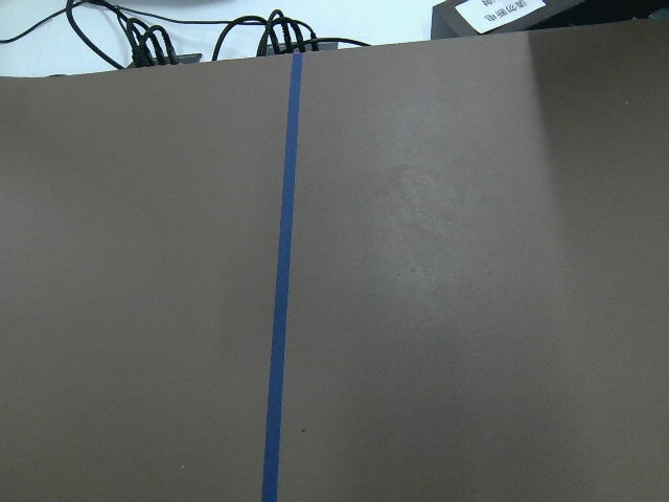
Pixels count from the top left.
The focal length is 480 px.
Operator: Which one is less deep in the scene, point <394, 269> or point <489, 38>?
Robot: From the camera's viewpoint, the closer of point <394, 269> and point <489, 38> is point <394, 269>.
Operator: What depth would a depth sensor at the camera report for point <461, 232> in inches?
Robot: In this image, the depth of point <461, 232> is roughly 14.7 in.
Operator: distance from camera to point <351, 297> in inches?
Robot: The depth of point <351, 297> is 14.3 in.
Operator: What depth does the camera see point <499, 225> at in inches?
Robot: Point <499, 225> has a depth from the camera of 14.7 in.
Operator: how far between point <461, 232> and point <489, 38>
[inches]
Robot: The real-world distance between point <461, 232> and point <489, 38> is approximately 8.1 in.
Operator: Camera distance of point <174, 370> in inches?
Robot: Point <174, 370> sits 14.0 in from the camera.
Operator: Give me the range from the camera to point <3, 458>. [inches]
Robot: Point <3, 458> appears at a camera distance of 13.5 in.
